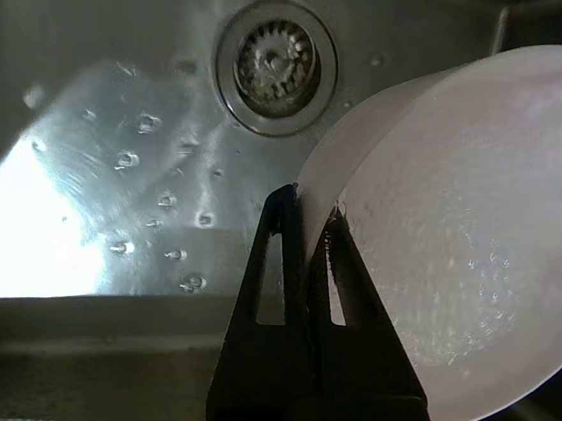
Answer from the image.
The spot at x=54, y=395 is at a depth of 31cm.
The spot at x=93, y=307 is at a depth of 36cm.
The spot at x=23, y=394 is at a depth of 30cm.
